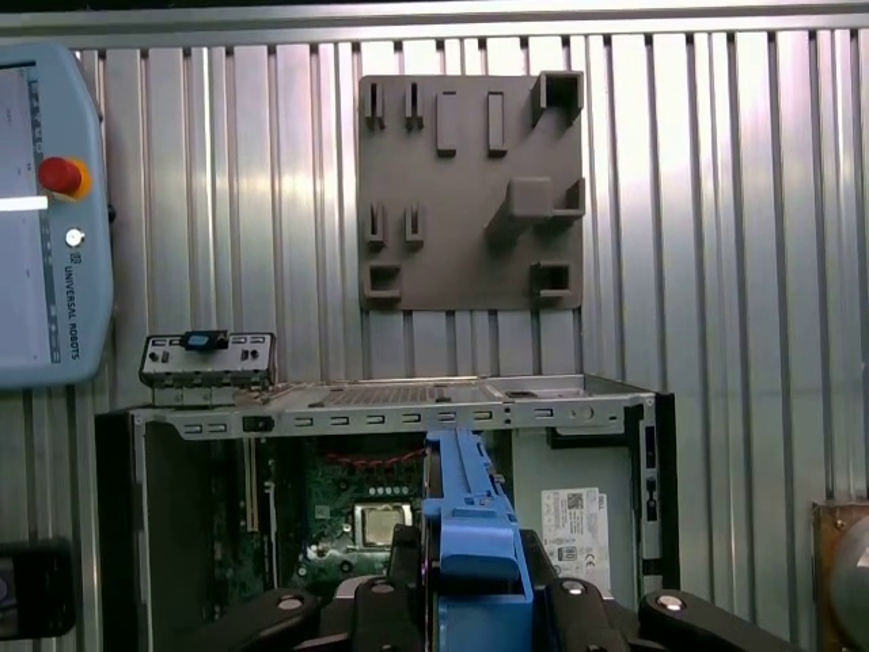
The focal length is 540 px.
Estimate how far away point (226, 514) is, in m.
0.478
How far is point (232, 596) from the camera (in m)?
0.478
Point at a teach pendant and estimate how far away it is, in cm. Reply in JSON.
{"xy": [48, 219], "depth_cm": 45.4}
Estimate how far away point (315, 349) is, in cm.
50.0
